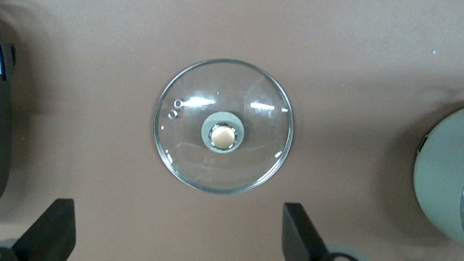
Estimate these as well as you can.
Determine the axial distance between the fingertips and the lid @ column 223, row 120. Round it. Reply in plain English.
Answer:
About 0.42 m.
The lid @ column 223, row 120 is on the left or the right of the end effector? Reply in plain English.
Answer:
I'd say right.
